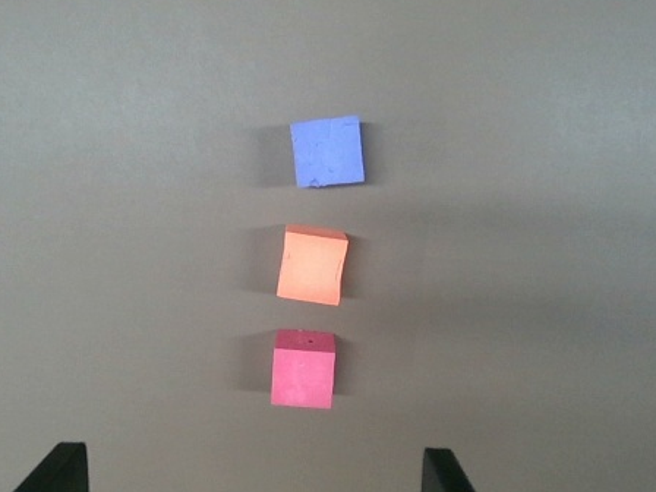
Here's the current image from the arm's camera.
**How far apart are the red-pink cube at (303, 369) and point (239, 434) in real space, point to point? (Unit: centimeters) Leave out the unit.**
13.5

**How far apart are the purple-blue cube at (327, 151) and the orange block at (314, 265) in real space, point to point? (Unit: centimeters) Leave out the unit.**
10.6

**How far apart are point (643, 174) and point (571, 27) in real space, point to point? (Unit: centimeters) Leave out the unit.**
16.4

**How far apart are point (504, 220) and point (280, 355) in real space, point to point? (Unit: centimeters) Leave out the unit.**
26.5

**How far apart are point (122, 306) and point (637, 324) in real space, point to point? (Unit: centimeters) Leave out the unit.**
54.7

